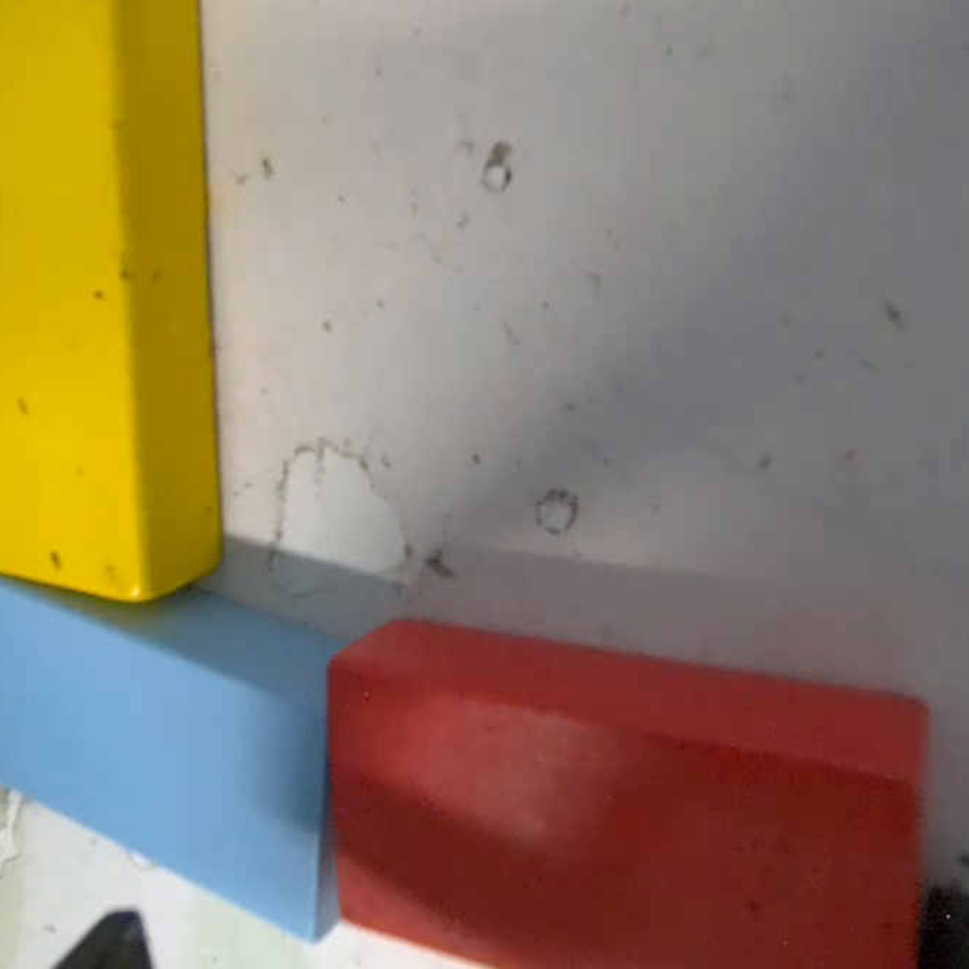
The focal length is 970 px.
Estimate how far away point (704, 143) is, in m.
0.094
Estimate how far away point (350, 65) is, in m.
0.109
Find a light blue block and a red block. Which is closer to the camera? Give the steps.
Light blue block: at (148, 714), depth ~ 11.7 cm
Red block: at (639, 829), depth ~ 9.0 cm
Comparison: 9.0 < 11.7
Closer to the camera: red block
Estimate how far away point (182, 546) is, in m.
0.122
